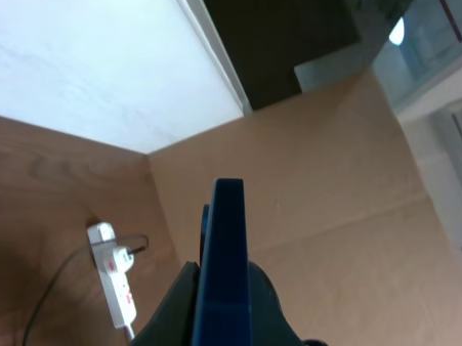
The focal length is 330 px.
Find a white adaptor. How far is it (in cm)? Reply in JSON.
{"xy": [114, 258], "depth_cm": 63.3}
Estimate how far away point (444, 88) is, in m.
2.695
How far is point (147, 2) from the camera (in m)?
0.403
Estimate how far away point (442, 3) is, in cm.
279.6
